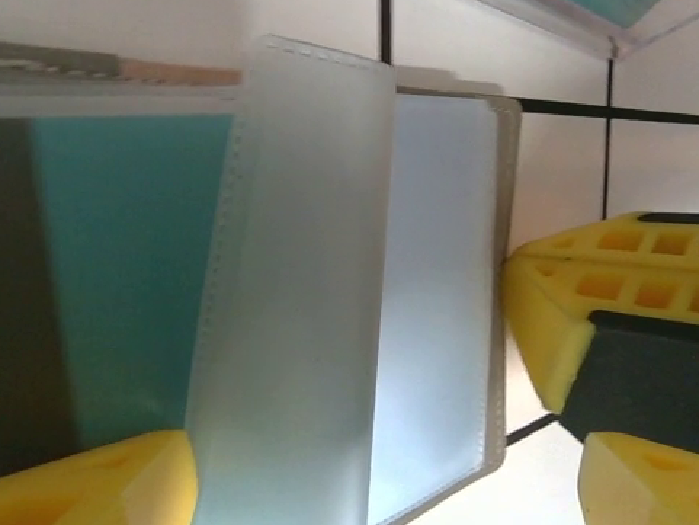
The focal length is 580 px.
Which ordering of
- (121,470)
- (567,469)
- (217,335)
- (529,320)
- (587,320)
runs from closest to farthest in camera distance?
(121,470) < (217,335) < (587,320) < (529,320) < (567,469)

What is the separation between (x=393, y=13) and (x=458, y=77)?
25mm

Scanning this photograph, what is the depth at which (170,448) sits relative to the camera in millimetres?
88

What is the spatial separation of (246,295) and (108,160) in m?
0.031

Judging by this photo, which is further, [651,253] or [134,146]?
[651,253]

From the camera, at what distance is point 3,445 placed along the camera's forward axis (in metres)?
0.085

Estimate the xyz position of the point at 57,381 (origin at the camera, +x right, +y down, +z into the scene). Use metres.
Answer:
(-0.044, 0.018, 0.089)

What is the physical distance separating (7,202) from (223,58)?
0.144ft

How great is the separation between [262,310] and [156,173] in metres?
0.029

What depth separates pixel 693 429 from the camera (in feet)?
0.386

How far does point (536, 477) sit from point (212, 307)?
0.137 meters

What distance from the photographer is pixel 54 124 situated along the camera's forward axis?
82 millimetres

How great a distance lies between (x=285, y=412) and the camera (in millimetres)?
107

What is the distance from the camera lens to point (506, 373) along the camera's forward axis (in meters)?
0.170

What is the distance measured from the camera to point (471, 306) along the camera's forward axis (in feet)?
0.489

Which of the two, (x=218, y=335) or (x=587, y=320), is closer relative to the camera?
(x=218, y=335)

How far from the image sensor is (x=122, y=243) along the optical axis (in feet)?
0.301

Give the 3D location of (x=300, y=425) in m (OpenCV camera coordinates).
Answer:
(-0.009, 0.030, 0.109)

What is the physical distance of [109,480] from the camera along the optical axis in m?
0.076

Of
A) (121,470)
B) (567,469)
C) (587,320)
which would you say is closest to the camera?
(121,470)

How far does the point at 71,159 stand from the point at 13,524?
49mm

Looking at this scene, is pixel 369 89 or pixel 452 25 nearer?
pixel 369 89

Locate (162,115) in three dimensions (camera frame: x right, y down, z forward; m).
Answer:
(-0.030, -0.023, 0.092)
